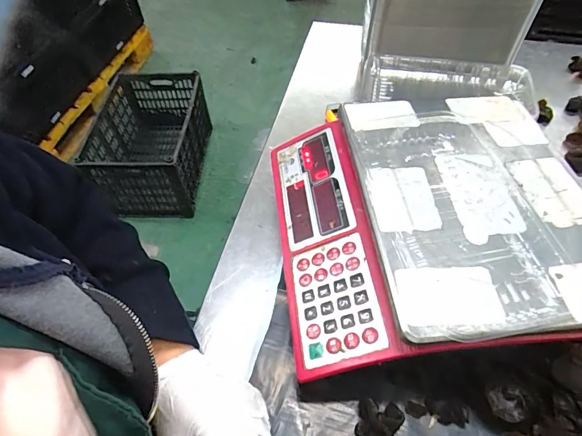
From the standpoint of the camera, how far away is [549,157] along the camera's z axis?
0.418 m

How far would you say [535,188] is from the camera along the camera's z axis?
38.6 cm

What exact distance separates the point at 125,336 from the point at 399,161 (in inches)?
11.95

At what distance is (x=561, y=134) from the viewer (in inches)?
23.42

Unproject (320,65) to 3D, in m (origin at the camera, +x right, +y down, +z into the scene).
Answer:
(0.066, -0.340, 0.875)

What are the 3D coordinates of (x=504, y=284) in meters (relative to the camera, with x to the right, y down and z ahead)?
(0.176, 0.055, 0.324)

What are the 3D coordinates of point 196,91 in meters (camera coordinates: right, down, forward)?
(-0.394, -0.526, 1.628)

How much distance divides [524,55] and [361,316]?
614 mm

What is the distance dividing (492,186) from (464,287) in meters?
0.122

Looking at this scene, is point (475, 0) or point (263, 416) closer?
point (263, 416)

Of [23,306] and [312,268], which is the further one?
[312,268]

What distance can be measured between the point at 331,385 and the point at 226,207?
3.894 feet

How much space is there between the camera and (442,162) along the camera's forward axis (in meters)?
0.406

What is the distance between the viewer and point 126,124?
5.632ft

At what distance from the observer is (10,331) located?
0.702 feet

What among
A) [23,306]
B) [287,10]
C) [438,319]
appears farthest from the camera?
[287,10]

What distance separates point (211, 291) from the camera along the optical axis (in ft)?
1.472

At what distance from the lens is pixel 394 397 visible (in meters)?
0.377

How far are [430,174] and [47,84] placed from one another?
183.3 cm

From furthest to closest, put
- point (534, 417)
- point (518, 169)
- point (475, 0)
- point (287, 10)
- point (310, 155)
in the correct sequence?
point (287, 10) > point (475, 0) > point (310, 155) > point (518, 169) > point (534, 417)

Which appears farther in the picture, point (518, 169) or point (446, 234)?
point (518, 169)

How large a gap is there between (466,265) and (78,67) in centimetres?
190.7

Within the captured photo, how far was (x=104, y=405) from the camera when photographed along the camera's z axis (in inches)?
9.10
